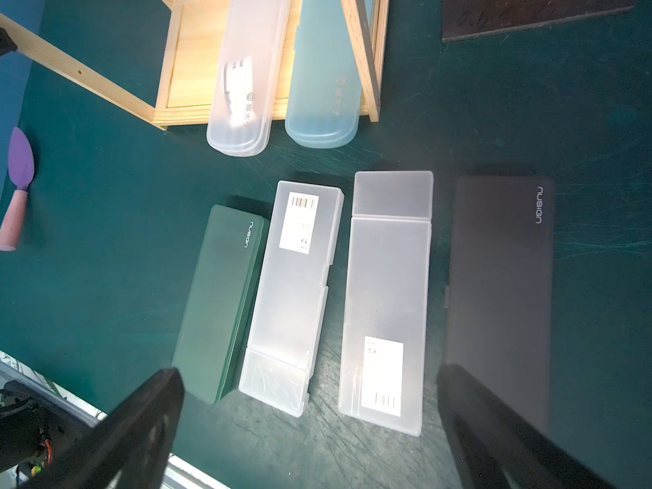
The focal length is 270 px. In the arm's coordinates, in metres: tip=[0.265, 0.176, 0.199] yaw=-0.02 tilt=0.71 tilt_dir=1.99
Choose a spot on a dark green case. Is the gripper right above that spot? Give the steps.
Dark green case: pixel (223, 289)
Going straight down, the gripper lands at: (367, 325)
Offset right in the picture ≈ -0.159 m
Offset up in the picture ≈ 0.029 m
Picture right, in the arm's axes = (cos(yaw), sin(yaw)) = (cos(-0.02), sin(-0.02)) = (1.000, -0.020)
Picture up, in the arm's axes = (-sin(yaw), cos(yaw)) = (0.020, 1.000)
Move = offset right · picture right + offset up · picture up = -0.159 · (1.000, -0.020) + 0.029 · (0.020, 1.000) = (-0.158, 0.032) m
Goal = tip + move = (0.265, 0.176) + (-0.158, 0.032) = (0.107, 0.208) m
Length of the move = √((-0.158)² + 0.032²) = 0.161 m
Lined up (within 0.02 m)? 0.161 ≥ 0.02, so no
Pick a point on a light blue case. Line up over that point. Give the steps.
Light blue case: pixel (323, 102)
Going straight down, the gripper lands at: (367, 325)
Offset right in the picture ≈ -0.034 m
Offset up in the picture ≈ 0.201 m
Picture right, in the arm's axes = (cos(yaw), sin(yaw)) = (cos(-0.02), sin(-0.02)) = (1.000, -0.020)
Picture up, in the arm's axes = (-sin(yaw), cos(yaw)) = (0.020, 1.000)
Move = offset right · picture right + offset up · picture up = -0.034 · (1.000, -0.020) + 0.201 · (0.020, 1.000) = (-0.030, 0.202) m
Goal = tip + move = (0.265, 0.176) + (-0.030, 0.202) = (0.235, 0.378) m
Length of the move = √((-0.030)² + 0.202²) = 0.204 m
Lined up before the move (within 0.02 m)? 0.204 ≥ 0.02, so no
